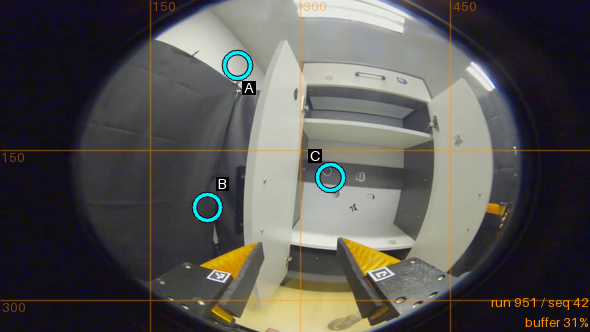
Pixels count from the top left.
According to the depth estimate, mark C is 0.705 meters from the camera.
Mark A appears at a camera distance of 1.579 meters.
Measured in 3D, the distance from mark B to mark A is 2.204 meters.
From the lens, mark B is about 0.904 meters away.
